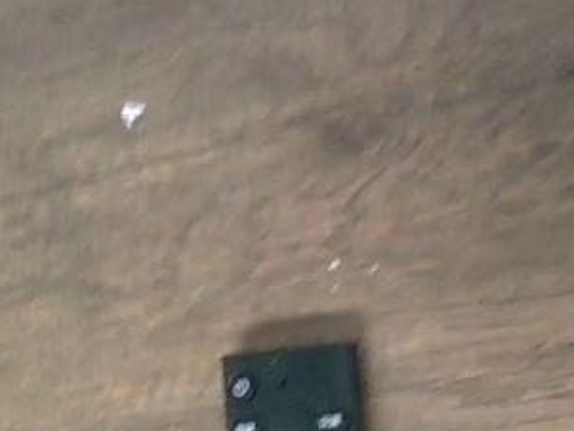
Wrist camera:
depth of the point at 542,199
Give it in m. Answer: 0.207 m
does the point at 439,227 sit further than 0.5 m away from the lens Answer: no
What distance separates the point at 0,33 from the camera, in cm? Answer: 27.8 cm
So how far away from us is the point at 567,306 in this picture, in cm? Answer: 19.8 cm
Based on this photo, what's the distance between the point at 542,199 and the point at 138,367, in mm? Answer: 132 mm
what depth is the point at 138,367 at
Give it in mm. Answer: 232 mm
